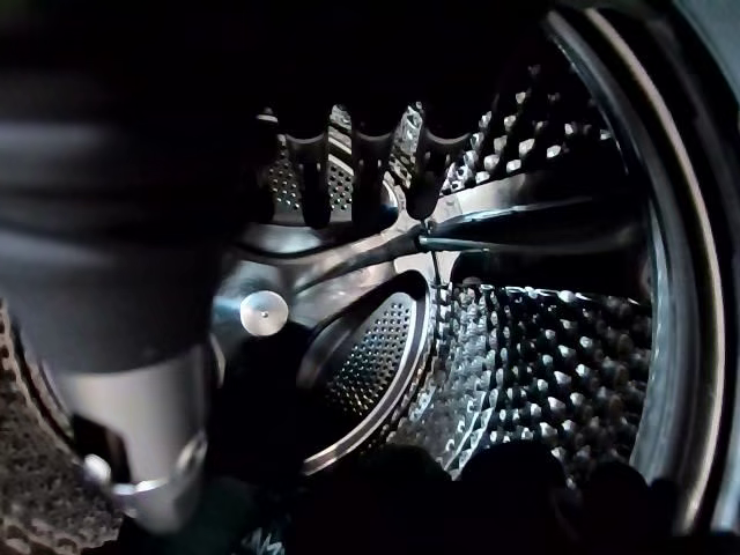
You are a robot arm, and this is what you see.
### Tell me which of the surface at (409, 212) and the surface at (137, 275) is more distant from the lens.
surface at (409, 212)

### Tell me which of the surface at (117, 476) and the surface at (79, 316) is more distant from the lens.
surface at (117, 476)

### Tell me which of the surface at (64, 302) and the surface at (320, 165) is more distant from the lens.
surface at (320, 165)

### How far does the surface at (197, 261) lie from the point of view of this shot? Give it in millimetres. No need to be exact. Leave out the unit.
72

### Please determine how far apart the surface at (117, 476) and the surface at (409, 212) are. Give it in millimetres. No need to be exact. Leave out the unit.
142

